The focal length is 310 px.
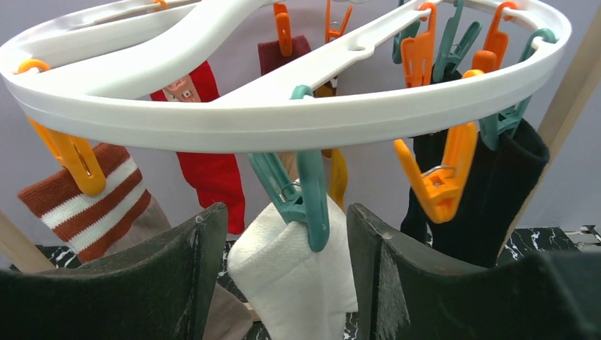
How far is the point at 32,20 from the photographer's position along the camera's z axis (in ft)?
1.296

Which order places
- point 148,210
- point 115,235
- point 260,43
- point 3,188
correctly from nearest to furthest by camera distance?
point 115,235 → point 148,210 → point 260,43 → point 3,188

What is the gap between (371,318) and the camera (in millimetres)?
99

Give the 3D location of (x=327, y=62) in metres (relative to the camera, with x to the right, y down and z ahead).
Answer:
(0.012, -0.050, 0.139)

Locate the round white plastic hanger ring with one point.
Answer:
[212,117]

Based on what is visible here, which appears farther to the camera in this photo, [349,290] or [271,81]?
[349,290]

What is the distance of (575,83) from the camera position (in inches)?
10.83

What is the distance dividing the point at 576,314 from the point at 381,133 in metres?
0.079

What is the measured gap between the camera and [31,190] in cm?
16.3

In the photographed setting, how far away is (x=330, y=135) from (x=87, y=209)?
0.160 meters

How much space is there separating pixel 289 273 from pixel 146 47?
0.419ft

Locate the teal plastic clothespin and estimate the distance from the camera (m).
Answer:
[306,194], 0.130 m

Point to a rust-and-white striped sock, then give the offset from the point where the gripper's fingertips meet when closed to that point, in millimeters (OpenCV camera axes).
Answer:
[85,205], offset (-119, 2, 29)

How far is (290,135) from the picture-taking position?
10.1 centimetres

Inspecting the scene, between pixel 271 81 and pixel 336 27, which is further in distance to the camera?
pixel 336 27

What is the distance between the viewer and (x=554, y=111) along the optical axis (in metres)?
0.298

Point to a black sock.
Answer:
[490, 192]

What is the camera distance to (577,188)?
55.1 cm

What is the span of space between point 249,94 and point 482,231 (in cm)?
20.2

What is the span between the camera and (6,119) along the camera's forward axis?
18.59 inches

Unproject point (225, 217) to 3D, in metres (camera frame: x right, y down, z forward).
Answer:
(-0.036, 0.021, 0.145)
